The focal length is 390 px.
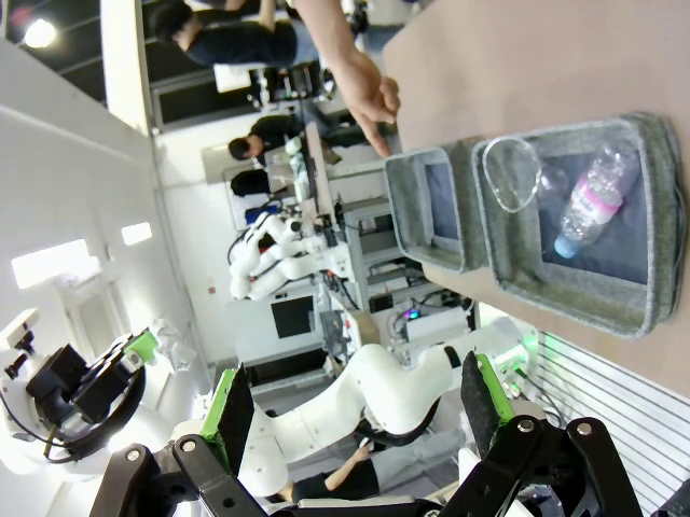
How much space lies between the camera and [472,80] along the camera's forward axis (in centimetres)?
59.5

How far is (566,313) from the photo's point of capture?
43.1 centimetres

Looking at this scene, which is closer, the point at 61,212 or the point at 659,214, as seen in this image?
the point at 659,214

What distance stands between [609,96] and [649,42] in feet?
0.299

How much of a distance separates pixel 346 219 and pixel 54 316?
199.0cm

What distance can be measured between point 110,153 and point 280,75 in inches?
99.03

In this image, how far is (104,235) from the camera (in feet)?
10.873

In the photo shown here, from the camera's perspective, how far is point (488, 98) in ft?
1.879

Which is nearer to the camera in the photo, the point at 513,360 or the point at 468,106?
the point at 468,106

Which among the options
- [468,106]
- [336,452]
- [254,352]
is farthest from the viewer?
[254,352]

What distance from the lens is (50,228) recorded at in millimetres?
2248

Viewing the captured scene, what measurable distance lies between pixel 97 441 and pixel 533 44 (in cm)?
71.8

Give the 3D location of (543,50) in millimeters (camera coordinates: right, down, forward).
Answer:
(264, -286, 419)

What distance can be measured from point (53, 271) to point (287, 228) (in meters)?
1.654

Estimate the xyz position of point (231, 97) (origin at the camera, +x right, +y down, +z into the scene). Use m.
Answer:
(-1.889, -2.840, 6.052)

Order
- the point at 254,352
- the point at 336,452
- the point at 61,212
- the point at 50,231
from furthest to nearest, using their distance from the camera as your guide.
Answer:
the point at 254,352
the point at 336,452
the point at 61,212
the point at 50,231

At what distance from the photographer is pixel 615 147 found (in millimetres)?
329

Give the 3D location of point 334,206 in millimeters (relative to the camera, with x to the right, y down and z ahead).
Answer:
(-52, -348, 2272)

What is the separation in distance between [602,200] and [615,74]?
0.488 ft

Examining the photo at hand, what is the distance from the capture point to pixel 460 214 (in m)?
0.615

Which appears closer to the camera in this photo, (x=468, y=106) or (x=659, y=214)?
(x=659, y=214)

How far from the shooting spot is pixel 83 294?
2583 millimetres

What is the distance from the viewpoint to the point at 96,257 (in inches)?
118.52
